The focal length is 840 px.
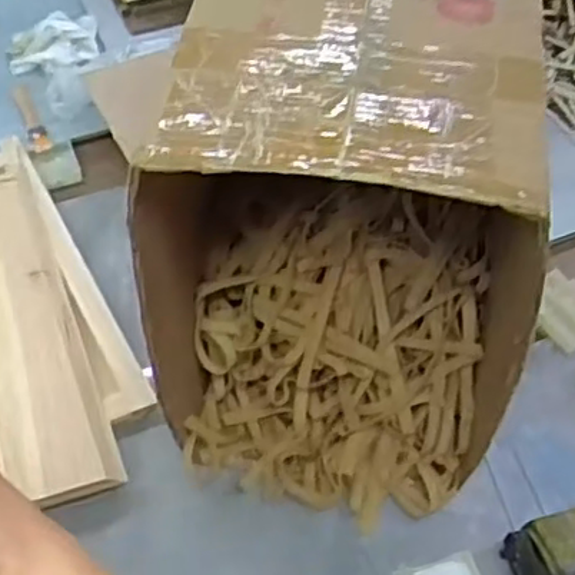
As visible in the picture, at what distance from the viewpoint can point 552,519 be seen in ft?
2.269

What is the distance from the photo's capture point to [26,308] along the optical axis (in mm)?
864

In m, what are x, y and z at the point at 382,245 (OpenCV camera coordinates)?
(0.080, -0.036, 0.714)

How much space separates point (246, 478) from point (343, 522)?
0.095m

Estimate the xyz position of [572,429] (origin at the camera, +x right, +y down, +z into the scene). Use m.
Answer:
(0.289, 0.144, 0.858)

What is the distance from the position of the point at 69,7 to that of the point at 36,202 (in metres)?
0.422

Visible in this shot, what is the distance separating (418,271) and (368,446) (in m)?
0.163

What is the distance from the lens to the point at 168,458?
0.783 m

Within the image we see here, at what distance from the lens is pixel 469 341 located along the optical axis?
2.297ft

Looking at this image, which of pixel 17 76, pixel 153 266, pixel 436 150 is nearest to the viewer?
pixel 436 150

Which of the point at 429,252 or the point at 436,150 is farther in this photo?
the point at 429,252

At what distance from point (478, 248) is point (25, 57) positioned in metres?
0.728

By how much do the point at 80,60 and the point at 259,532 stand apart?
688 mm

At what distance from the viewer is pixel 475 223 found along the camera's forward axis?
2.387 feet

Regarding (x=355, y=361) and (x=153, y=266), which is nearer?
(x=153, y=266)

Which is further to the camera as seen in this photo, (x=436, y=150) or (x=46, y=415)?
(x=46, y=415)

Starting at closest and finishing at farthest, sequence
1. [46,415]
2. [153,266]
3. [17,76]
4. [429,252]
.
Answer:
[153,266] → [429,252] → [46,415] → [17,76]

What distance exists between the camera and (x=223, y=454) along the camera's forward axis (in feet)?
2.561

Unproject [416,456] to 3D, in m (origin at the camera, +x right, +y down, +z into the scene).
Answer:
(0.114, 0.149, 0.744)

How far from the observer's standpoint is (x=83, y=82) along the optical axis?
1.069 meters

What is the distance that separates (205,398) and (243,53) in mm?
364

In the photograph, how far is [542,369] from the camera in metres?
0.887

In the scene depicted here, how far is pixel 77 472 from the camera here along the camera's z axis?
2.435 ft
